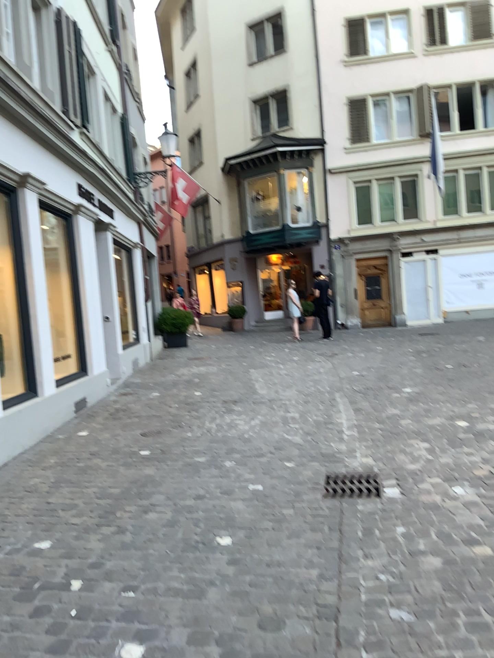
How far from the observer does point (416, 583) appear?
2.38 m

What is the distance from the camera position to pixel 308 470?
4.07 m

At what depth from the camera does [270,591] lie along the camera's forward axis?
94.8 inches

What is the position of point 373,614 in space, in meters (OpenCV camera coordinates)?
(0.51, 1.16, 2.18)

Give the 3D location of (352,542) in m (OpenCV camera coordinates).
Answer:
(0.55, 1.14, 2.84)

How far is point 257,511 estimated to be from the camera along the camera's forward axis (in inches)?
132

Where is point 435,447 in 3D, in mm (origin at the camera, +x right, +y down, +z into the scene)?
(1478, 983, 4293)

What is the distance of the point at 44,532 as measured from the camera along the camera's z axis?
3.16m

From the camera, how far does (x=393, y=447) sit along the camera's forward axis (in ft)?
14.5

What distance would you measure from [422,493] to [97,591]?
2.01 meters

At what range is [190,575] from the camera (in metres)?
2.57

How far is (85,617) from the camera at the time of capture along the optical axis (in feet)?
7.48

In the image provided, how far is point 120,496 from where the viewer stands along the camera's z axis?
370 cm

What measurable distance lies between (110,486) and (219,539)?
1269 mm
